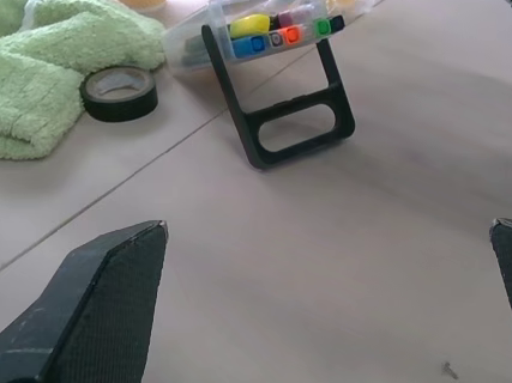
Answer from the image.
Edge to edge, the black tape roll at (118,93) spans 4.8 cm.
The estimated distance from the green towel at (1,99) to the black tape roll at (118,93) is 7.2 cm.
